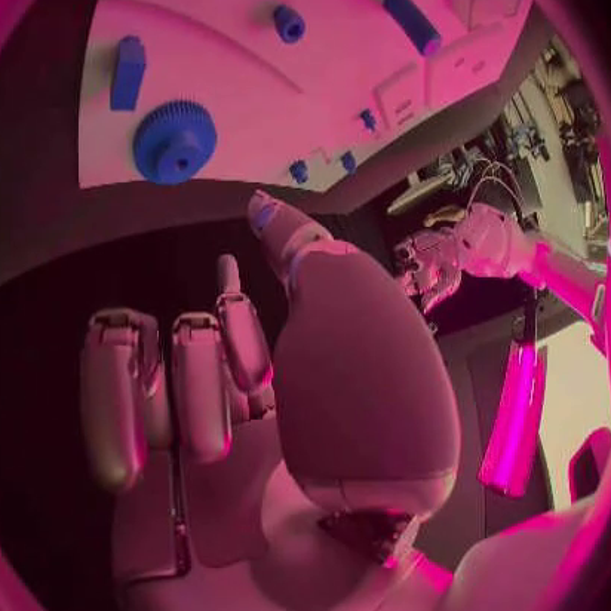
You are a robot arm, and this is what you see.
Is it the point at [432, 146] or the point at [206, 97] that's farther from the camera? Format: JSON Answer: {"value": "point at [432, 146]"}
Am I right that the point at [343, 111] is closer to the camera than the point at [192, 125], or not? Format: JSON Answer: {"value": false}
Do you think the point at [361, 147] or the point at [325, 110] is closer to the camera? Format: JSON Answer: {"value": "point at [325, 110]"}
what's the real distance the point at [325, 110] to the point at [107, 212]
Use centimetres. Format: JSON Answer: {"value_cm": 22.4}
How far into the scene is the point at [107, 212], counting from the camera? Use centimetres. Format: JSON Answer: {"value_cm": 11.7}
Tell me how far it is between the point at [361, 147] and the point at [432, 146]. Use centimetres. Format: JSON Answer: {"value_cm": 28.9}
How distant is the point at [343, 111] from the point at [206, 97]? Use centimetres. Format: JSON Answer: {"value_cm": 14.6}
